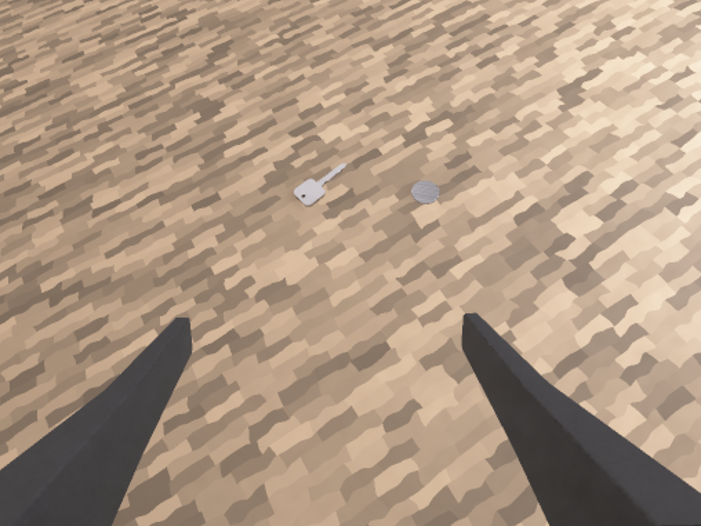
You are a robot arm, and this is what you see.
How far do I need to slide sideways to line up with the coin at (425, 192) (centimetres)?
Roughly 8.8cm to the right for the coin at (425, 192).
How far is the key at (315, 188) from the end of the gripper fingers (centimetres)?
I estimate 25.7cm.
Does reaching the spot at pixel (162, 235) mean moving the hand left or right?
That's left.
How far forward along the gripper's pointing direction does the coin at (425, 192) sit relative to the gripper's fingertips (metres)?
Approx. 0.243m.
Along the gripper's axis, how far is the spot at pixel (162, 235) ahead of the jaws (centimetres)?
The spot at pixel (162, 235) is 24.3cm ahead.
